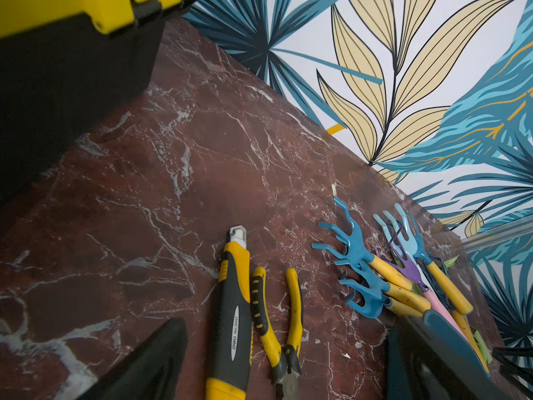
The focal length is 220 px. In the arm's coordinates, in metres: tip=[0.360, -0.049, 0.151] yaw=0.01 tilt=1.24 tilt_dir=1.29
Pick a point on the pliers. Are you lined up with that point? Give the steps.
Pliers: pixel (284, 357)
Where the gripper would land, going straight down: (184, 354)
Offset right in the image ≈ 0.087 m
Offset up in the image ≈ 0.002 m
Image right, in the arm's axes = (cos(yaw), sin(yaw)) = (cos(0.01), sin(0.01)) = (1.000, 0.010)
Image up, in the arm's axes = (-sin(yaw), cos(yaw)) = (-0.010, 1.000)
Move = offset right × image right + offset up × image up = 0.087 × (1.000, 0.010) + 0.002 × (-0.010, 1.000) = (0.087, 0.003) m
Goal = tip + move = (0.360, -0.049) + (0.087, 0.003) = (0.447, -0.046) m
Distance to move = √(0.087² + 0.003²) = 0.087 m
Lined up (within 0.02 m)? 0.087 ≥ 0.02, so no
